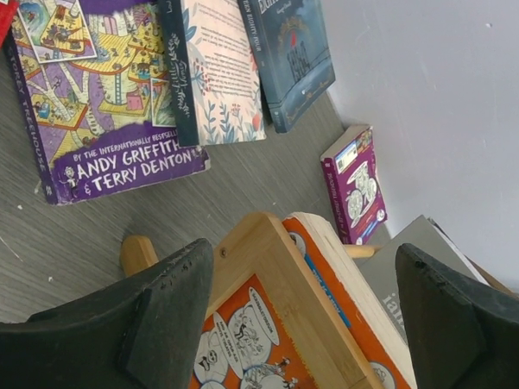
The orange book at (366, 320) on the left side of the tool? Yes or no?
No.
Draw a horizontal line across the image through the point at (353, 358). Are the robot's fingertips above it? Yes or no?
Yes.
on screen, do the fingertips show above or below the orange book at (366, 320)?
Above.
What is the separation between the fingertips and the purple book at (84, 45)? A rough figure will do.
About 23 cm.
